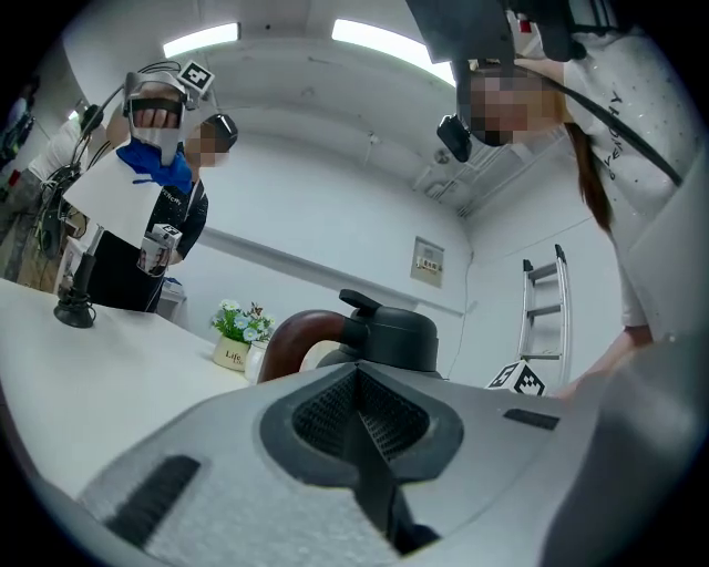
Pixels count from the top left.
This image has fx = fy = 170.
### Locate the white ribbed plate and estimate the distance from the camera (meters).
There isn't a white ribbed plate in this view.

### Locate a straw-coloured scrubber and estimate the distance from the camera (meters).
No straw-coloured scrubber in view, so I can't say.

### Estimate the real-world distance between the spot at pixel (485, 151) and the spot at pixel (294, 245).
about 2.53 meters

